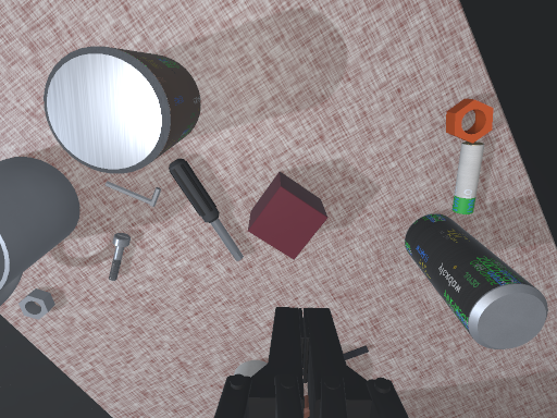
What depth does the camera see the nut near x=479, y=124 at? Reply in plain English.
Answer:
The camera is 12.6 in from the nut near x=479, y=124.
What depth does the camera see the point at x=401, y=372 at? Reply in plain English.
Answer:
The camera is 16.9 in from the point at x=401, y=372.
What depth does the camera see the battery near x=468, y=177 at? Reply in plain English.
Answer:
The camera is 12.9 in from the battery near x=468, y=177.
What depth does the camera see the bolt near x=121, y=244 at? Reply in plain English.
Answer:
The camera is 13.7 in from the bolt near x=121, y=244.
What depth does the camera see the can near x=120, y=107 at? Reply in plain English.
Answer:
The camera is 8.4 in from the can near x=120, y=107.
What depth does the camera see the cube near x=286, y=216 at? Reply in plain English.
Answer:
The camera is 12.0 in from the cube near x=286, y=216.
